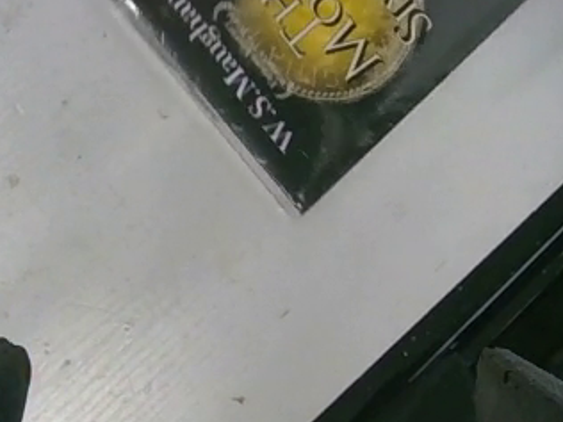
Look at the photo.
**Check: the spot at 25,200 nearer than 20 in to camera? True or false?**
True.

**Depth of the spot at 551,25 from the viewer in inches? Tell me briefly.**
The depth is 18.2 in.

**Tell me the distance between the camera and the spot at 446,4. I need it in inches. Tell me briefly.**
The spot at 446,4 sits about 17.1 in away.

**What's the depth to the spot at 291,360 in inches? Tell me briefly.**
Approximately 16.0 in.

